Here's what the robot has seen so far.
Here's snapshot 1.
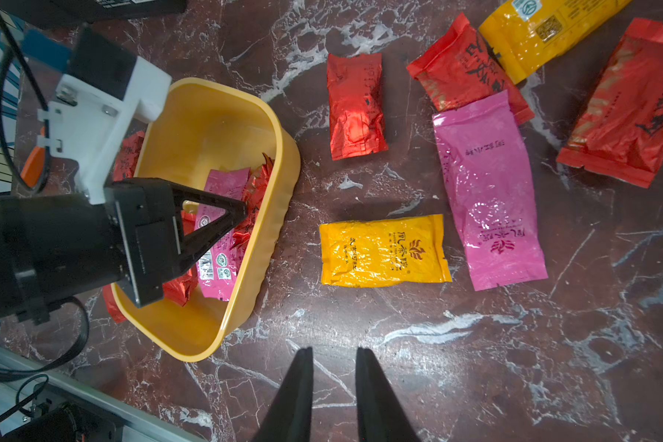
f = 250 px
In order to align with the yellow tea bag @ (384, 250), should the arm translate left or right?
right
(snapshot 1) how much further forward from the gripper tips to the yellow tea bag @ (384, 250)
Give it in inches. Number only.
4.7
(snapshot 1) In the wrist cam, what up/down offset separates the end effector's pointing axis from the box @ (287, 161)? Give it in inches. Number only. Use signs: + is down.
-1.1
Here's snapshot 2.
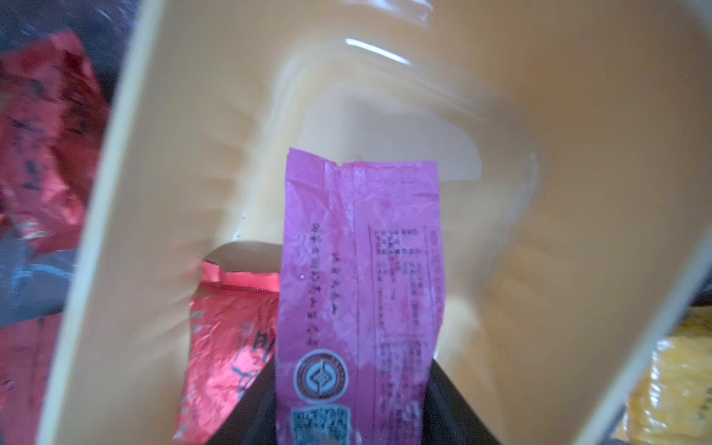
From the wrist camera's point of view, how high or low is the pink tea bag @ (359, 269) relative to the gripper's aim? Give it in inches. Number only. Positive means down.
-1.7
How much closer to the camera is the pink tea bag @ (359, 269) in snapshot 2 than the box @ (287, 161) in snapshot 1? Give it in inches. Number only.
6.2
